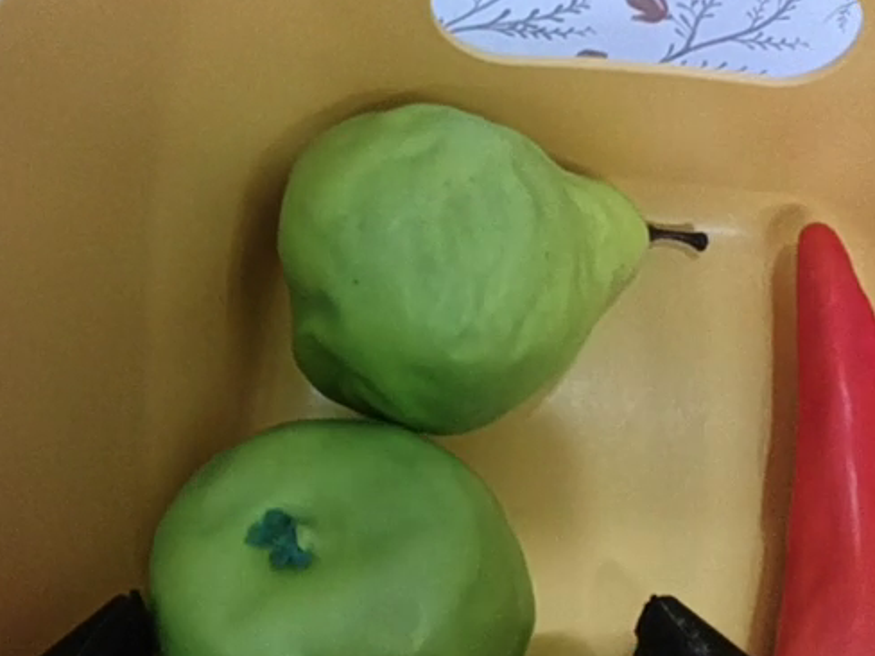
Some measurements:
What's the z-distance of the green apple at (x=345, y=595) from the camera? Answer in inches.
Its depth is about 3.3 in.
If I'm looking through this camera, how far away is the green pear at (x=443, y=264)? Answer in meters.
0.100 m.
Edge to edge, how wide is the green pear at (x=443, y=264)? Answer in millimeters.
The green pear at (x=443, y=264): about 65 mm.
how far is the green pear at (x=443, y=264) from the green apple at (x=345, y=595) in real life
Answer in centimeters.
Around 5.5 cm, point to point.
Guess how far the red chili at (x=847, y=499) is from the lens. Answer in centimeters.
Close to 10.8 cm.
